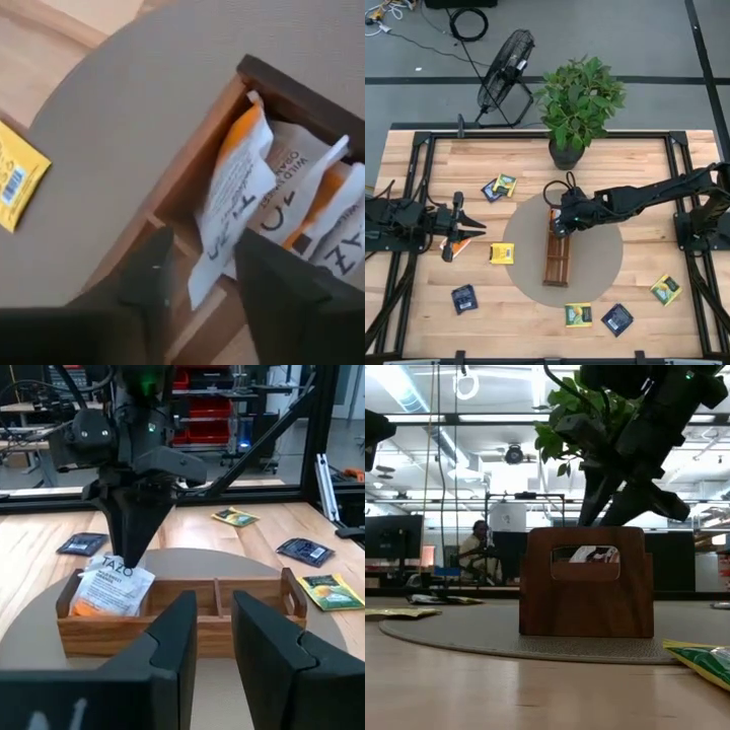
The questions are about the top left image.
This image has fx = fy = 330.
The in-plane displacement between the gripper axis and the sachets at (280, 219) amounts to twenty-five millimetres right and five millimetres up.
Seen from the camera, the sachets at (280, 219) lies at a depth of one hundred twelve millimetres.
